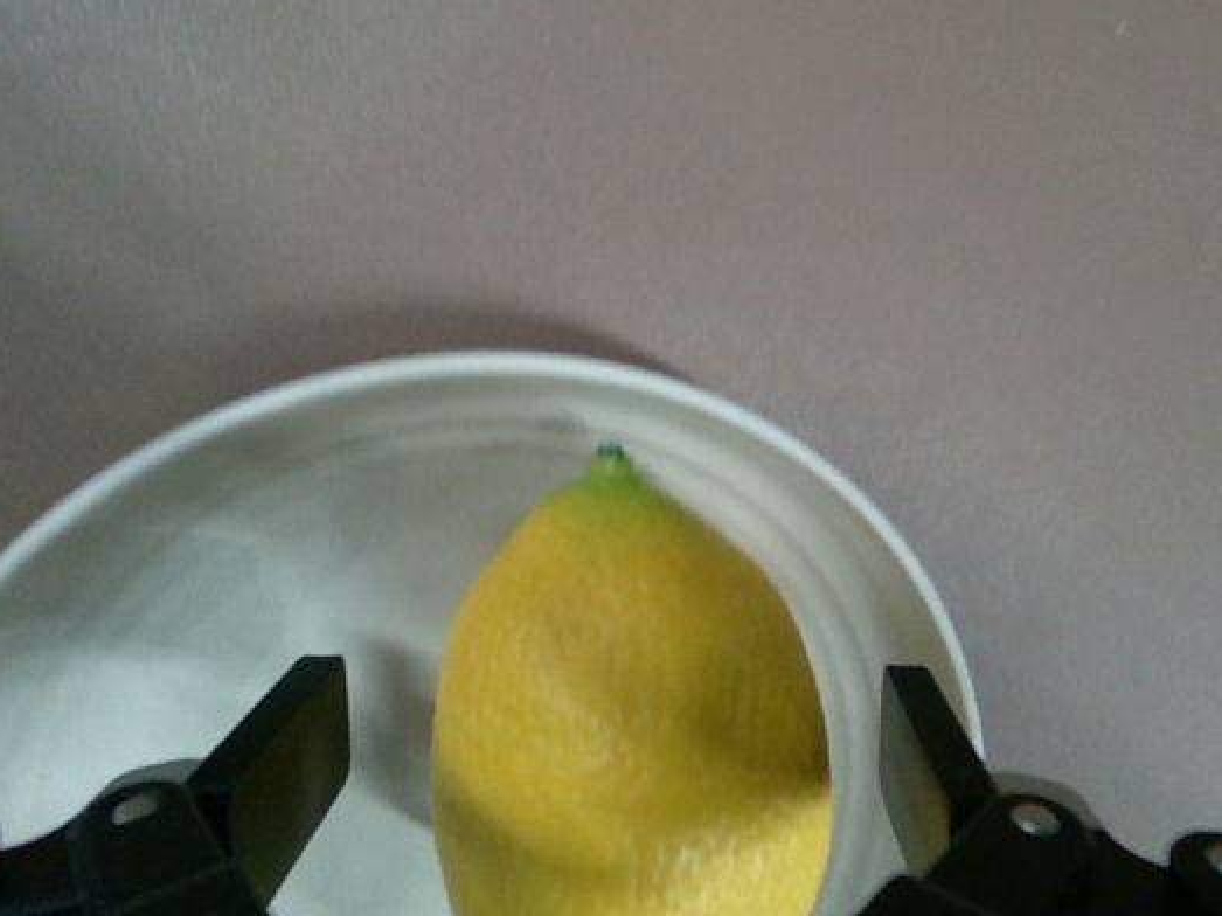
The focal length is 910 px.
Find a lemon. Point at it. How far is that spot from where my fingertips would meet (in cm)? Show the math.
Where the fingertips would meet: pixel (616, 707), depth ~ 16.4 cm
Lemon: pixel (632, 739), depth ~ 12.2 cm
Forward = object depth - fingertip depth = 12.2 - 16.4 = -4.2 cm
Right of the fingertips ~ 0.5 cm
Down from the fingertips ~ -1.2 cm
Total distance = sqrt(forward**2 + right**2 + down**2) = sqrt((-4.2)**2 + 0.5**2 + (-1.2)**2) = 4.4 cm
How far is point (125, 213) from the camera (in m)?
0.153
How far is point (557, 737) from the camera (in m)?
0.123
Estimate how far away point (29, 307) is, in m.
0.151
